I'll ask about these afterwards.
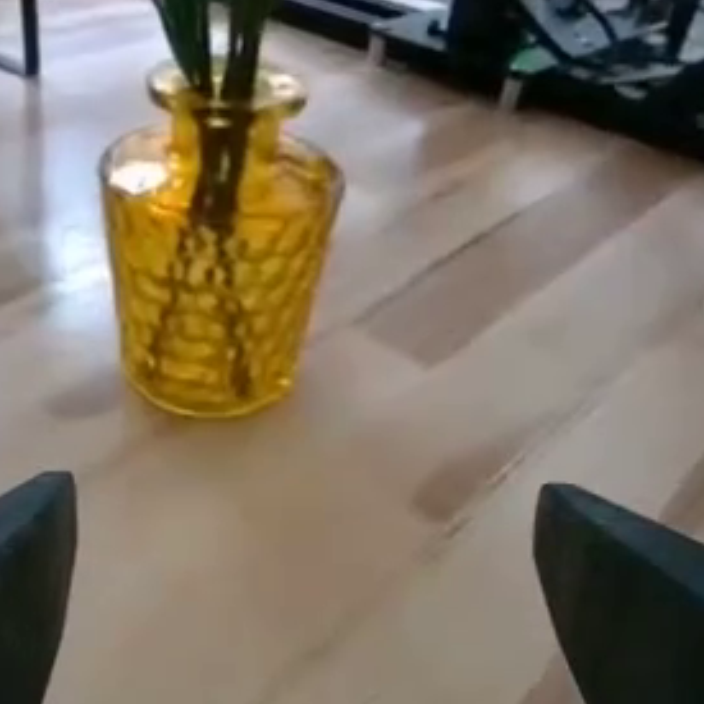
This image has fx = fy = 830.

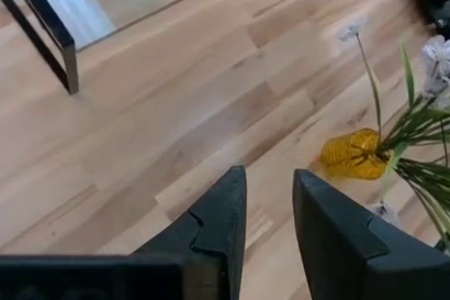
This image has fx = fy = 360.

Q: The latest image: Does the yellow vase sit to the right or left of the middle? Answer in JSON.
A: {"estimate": "right"}
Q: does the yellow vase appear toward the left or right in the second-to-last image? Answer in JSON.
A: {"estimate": "left"}
